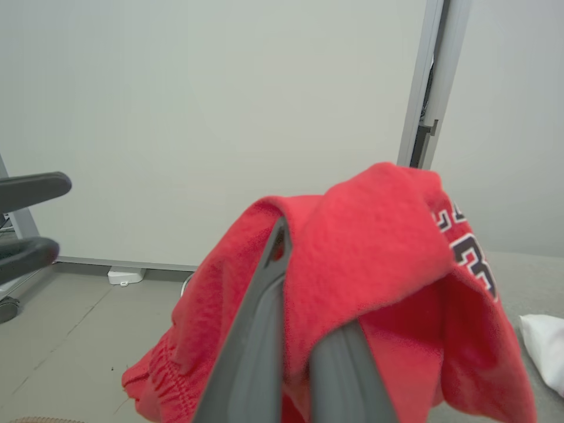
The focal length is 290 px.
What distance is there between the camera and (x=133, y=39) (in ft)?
1.859

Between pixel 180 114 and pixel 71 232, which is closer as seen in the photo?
pixel 180 114

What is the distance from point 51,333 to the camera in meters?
0.703

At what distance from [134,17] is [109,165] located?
327 mm

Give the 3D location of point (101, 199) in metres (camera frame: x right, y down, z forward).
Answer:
(-0.453, -0.030, 0.744)

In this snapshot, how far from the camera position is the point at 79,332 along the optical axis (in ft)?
2.323

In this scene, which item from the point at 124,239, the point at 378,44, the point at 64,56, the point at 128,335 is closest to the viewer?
the point at 378,44

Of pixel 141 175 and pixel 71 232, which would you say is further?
pixel 71 232

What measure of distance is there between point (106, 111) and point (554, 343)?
2.674 ft

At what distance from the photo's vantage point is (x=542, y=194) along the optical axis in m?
0.602

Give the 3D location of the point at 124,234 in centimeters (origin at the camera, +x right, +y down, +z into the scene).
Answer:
(-42.0, 6.2, 78.9)

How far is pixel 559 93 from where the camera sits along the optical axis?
1.662ft

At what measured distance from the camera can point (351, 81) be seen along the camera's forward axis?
0.553m

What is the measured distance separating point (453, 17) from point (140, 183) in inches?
29.30

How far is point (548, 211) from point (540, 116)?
0.771ft

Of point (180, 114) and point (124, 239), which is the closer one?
point (180, 114)

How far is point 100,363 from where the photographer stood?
2.095 ft

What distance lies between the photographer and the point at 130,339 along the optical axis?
69.4 centimetres

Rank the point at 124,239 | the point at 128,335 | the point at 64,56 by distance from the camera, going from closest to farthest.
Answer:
the point at 64,56 → the point at 128,335 → the point at 124,239

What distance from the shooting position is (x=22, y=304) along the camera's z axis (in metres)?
0.788

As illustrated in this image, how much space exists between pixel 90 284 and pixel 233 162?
593mm

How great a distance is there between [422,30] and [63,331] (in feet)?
3.368

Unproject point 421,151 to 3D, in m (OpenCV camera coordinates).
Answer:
(0.304, -0.130, 0.605)
